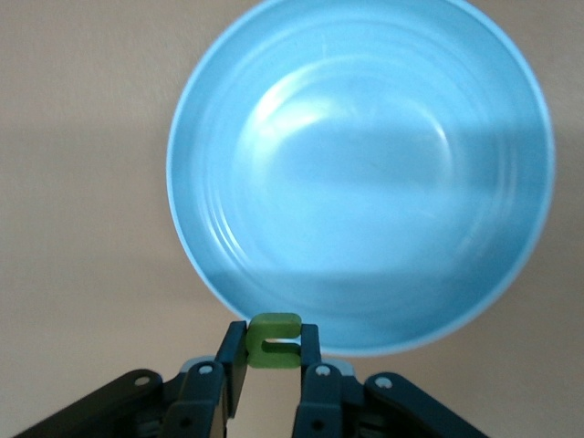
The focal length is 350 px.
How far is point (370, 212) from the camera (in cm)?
20.9
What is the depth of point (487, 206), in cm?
19.5
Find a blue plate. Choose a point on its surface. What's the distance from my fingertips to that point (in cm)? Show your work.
Where the fingertips would meet: pixel (272, 356), depth ≈ 16.4 cm
Blue plate: pixel (359, 169), depth ≈ 20.3 cm
Forward = object depth - fingertip depth = 20.3 - 16.4 = 3.9 cm
Right of the fingertips ≈ 4.8 cm
Down from the fingertips ≈ -9.3 cm
Total distance = √(forward² + right² + down²) = √(3.9² + 4.8² + (-9.3)²) = 11.2 cm
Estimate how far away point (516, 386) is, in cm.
23.5
